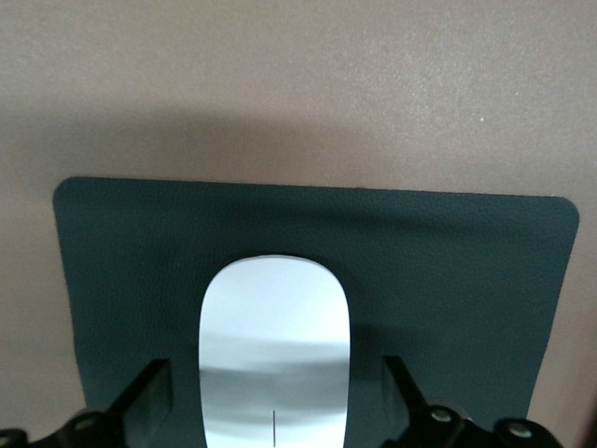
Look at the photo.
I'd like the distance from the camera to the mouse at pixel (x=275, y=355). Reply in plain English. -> From the look of it, the mouse at pixel (x=275, y=355) is 146mm from the camera.
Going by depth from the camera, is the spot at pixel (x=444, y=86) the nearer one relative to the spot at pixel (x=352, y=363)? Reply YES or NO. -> YES
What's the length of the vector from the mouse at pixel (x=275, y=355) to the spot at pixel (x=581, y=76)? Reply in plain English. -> The estimated distance from the spot at pixel (x=581, y=76) to the mouse at pixel (x=275, y=355) is 151mm.
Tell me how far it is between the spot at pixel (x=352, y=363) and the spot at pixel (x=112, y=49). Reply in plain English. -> The distance of the spot at pixel (x=352, y=363) from the spot at pixel (x=112, y=49) is about 155mm.
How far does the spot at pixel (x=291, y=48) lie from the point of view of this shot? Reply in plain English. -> Seen from the camera, the spot at pixel (x=291, y=48) lies at a depth of 122mm.
